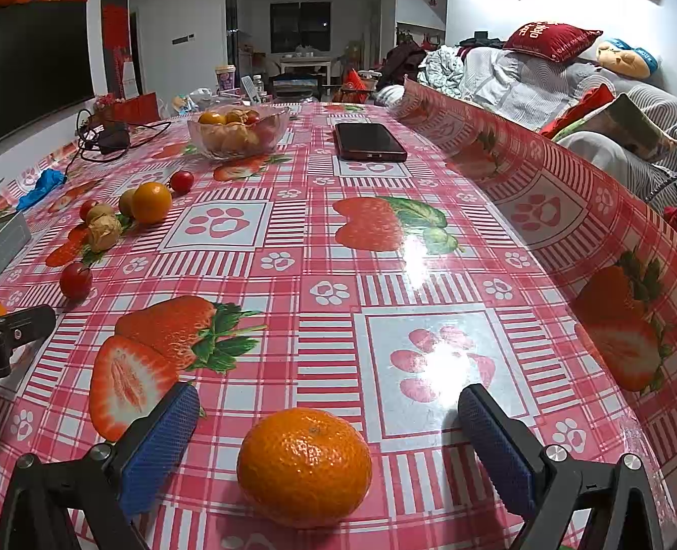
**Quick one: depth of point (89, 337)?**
12.4 cm

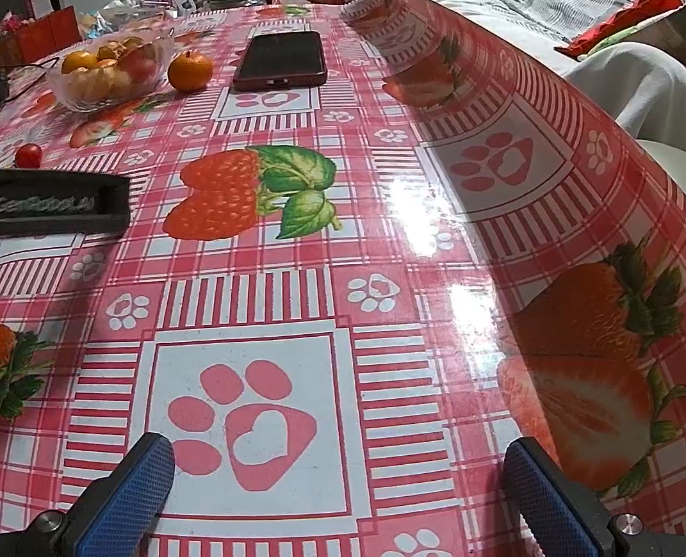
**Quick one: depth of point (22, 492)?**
8.6 cm

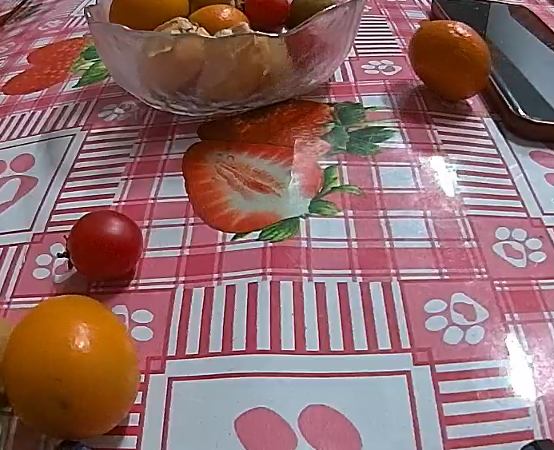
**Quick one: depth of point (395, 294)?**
13.7 cm

